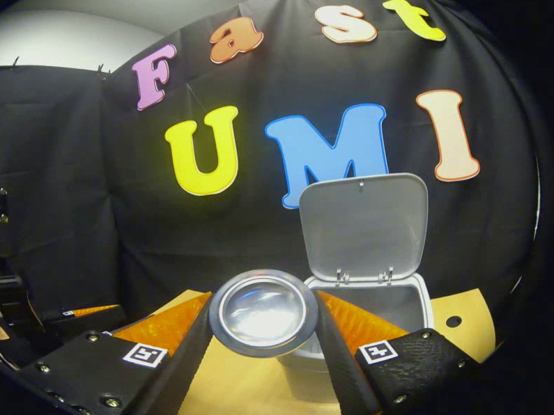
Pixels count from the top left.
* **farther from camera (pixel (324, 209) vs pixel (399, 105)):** pixel (399, 105)
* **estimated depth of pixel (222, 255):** 29.0 in
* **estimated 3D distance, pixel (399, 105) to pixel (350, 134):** 7.3 in
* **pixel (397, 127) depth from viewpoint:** 20.1 in
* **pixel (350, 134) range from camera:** 21.5 in
